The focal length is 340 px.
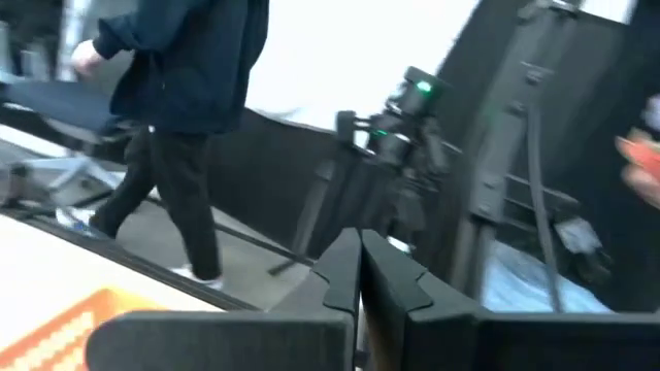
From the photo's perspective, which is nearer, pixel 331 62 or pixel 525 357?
pixel 525 357

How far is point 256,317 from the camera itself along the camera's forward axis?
0.117 ft

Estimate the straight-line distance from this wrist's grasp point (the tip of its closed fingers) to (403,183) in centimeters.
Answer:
40.1

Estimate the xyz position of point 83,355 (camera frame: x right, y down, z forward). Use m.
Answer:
(-0.180, 0.120, 0.238)

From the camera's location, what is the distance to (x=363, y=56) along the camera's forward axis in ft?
5.00

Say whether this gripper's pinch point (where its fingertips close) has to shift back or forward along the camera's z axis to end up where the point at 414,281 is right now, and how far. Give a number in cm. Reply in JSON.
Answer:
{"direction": "back", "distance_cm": 4.1}

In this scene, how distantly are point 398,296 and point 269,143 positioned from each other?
1668 millimetres

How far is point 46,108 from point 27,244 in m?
1.57

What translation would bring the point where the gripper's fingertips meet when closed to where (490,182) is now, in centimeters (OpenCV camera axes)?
(9.8, -2.3, 11.7)

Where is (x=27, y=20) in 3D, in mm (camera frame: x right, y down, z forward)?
(-1606, -886, 1747)

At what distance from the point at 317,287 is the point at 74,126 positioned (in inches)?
73.58

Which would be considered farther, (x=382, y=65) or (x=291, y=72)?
(x=291, y=72)

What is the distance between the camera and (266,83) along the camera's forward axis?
67.42 inches

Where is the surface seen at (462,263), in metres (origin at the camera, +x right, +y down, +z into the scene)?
(0.081, 0.047, 0.206)

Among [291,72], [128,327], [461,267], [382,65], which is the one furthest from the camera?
[291,72]

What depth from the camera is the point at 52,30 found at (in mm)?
1795

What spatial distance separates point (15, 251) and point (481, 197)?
0.41 m

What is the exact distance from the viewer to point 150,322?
0.112 feet

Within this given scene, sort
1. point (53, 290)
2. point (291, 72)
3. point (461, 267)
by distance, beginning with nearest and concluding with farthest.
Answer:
point (461, 267) < point (53, 290) < point (291, 72)

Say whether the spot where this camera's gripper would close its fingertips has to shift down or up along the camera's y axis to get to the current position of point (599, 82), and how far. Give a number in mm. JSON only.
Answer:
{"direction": "up", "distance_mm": 368}

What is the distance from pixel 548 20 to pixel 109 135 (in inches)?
70.04

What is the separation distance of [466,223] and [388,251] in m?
0.15

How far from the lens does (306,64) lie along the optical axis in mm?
1627

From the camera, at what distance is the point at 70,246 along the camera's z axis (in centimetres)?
34.4

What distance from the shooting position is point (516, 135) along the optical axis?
9.59 inches

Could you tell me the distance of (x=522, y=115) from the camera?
0.25 metres
